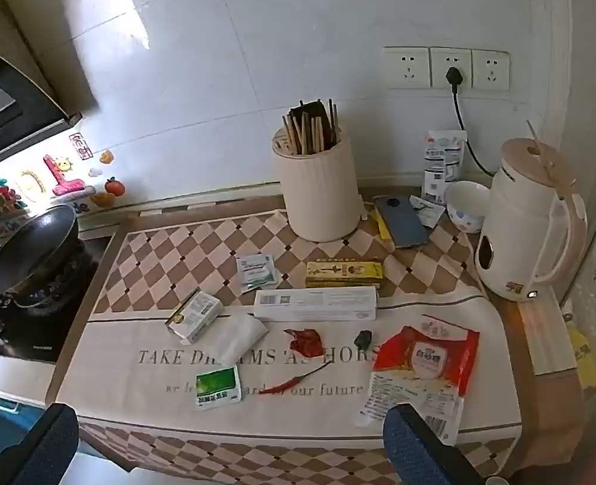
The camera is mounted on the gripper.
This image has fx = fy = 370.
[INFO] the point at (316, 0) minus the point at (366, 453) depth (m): 0.081
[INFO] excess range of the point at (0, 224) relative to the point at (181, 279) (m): 0.218
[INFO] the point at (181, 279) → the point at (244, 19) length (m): 0.534
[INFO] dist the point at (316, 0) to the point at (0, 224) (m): 1.165
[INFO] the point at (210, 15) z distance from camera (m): 0.576
